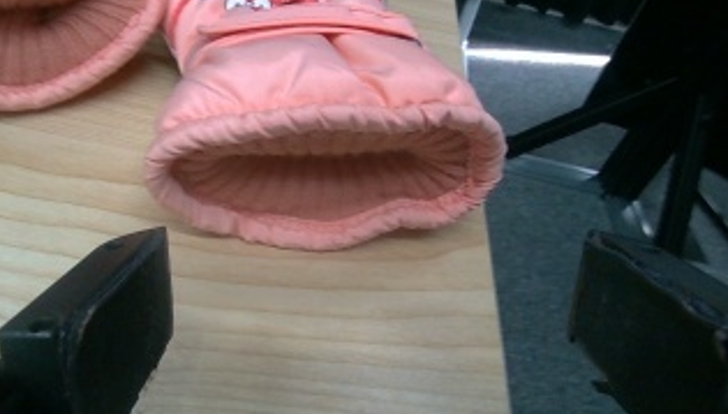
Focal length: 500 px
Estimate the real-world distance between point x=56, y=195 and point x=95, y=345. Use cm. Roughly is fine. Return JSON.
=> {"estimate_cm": 11}
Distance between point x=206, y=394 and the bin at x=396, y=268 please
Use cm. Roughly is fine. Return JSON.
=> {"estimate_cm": null}
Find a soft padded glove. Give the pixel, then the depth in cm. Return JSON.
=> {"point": [317, 105], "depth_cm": 12}
